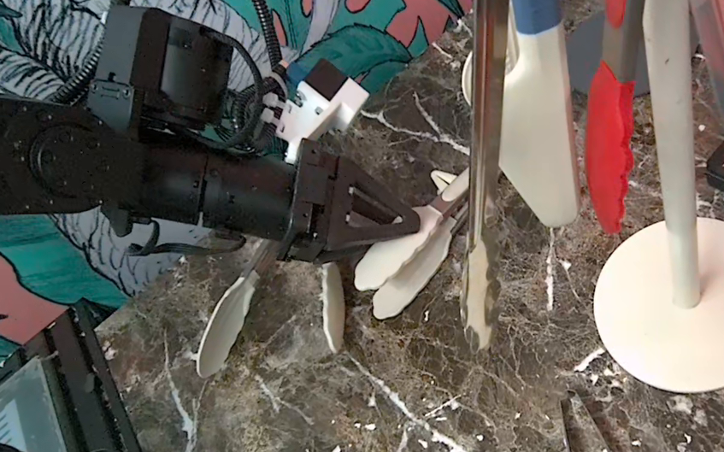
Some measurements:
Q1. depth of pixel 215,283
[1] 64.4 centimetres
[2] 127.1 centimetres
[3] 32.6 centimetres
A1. 1

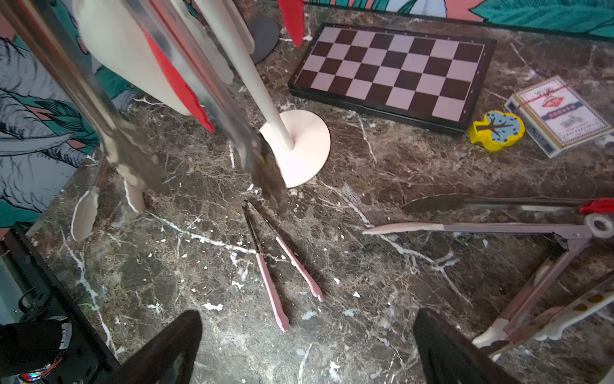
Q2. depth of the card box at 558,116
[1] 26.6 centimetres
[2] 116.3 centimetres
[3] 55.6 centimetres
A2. 1

